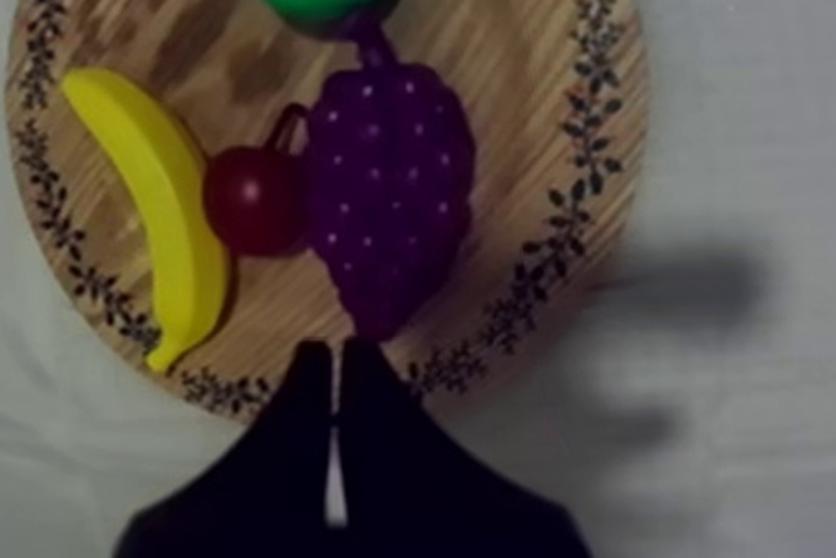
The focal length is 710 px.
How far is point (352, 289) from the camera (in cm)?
28.8
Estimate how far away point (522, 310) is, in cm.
29.7
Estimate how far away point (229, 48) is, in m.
0.34
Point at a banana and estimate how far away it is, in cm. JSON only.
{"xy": [143, 138], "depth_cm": 31.4}
